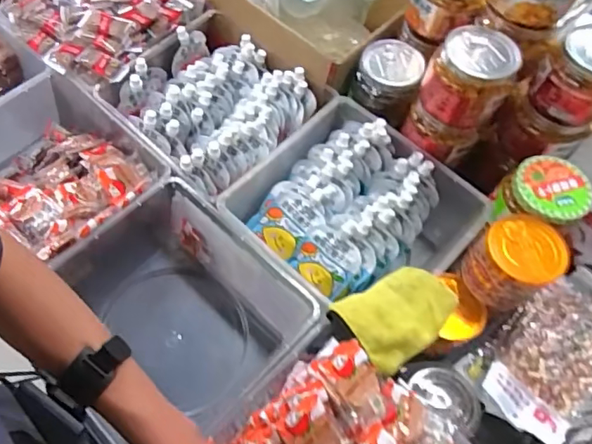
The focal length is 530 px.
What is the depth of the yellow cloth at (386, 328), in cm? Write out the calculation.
Edge pixels: (359, 343), (441, 279)
Physical size: about 13.1 cm
Size in pixels = sqrt((441 - 359)^2 + (343 - 279)^2) = 104 px
Depth = focal length * physical size / size in pixels = 530 * 13.1 / 104 = 66.8 cm
